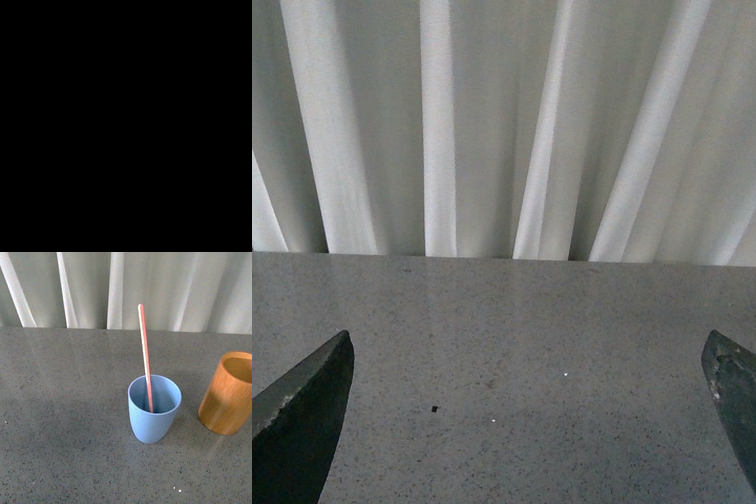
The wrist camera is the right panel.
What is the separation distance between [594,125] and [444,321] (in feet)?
1.04

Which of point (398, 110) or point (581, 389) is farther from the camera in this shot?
point (398, 110)

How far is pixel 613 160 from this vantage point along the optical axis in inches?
23.12

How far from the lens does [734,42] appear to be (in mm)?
500

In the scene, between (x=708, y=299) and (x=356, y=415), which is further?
(x=708, y=299)

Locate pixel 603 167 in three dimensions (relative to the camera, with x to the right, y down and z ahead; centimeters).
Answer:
(13.9, -11.9, 59.9)

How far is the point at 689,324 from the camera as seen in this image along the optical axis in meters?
0.54

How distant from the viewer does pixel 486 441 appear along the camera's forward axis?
15.01 inches

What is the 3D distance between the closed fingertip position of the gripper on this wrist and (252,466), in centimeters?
6.0

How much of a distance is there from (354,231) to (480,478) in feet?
1.32

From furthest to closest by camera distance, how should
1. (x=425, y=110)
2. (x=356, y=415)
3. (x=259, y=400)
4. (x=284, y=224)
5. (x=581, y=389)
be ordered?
(x=284, y=224) → (x=425, y=110) → (x=581, y=389) → (x=356, y=415) → (x=259, y=400)

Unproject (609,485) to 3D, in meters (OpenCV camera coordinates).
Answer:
(0.089, 0.197, 0.351)

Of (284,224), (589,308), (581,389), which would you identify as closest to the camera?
(581,389)

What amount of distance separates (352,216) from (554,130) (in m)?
0.31

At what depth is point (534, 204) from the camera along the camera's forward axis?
58.9cm

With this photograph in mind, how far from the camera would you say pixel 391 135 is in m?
0.56

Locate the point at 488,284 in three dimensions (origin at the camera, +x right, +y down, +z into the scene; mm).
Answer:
(-22, 46, 596)

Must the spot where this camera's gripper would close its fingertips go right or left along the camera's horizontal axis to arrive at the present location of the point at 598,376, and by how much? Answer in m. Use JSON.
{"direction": "right", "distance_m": 0.099}

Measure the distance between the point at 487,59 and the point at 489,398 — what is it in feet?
1.27

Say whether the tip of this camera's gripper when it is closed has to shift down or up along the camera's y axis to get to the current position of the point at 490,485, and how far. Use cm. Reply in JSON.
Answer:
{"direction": "down", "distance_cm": 17.3}

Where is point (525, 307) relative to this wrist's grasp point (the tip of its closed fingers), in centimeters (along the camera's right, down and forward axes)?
(2.4, 5.1, 45.1)

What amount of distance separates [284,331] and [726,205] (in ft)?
2.05

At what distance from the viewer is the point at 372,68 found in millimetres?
508

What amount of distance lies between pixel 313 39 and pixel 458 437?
0.45m

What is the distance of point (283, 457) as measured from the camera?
6.8 centimetres

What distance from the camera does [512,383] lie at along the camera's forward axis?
442mm

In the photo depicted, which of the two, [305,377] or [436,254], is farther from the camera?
[436,254]
